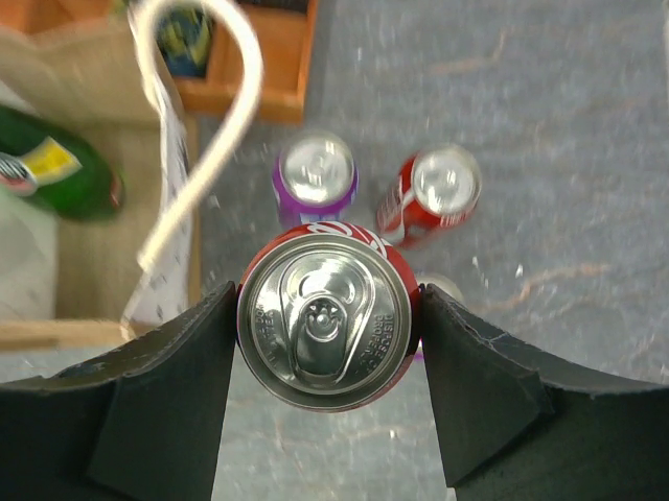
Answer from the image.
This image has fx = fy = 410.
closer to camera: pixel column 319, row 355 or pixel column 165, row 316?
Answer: pixel column 319, row 355
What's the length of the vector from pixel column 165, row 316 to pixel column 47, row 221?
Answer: 174mm
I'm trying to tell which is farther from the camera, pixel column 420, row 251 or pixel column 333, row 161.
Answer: pixel column 420, row 251
